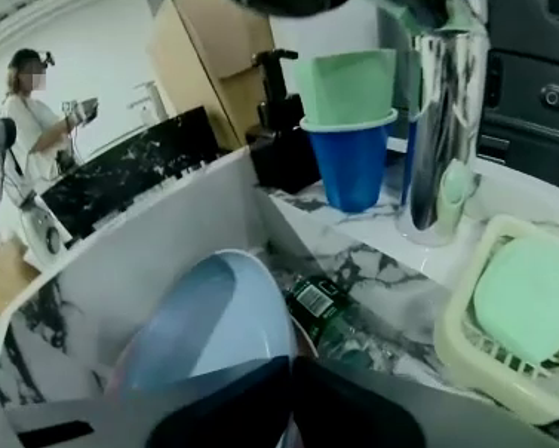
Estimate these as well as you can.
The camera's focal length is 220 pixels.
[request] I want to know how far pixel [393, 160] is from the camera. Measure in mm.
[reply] Approx. 191 mm.
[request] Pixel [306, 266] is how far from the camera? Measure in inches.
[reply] Approx. 10.7 in.
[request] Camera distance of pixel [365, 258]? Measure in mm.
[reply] Approx. 170 mm.
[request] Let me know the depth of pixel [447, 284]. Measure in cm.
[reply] Approx. 11.4 cm.
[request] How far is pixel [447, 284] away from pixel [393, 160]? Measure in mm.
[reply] Approx. 122 mm.
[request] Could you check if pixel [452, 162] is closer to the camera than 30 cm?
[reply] Yep.
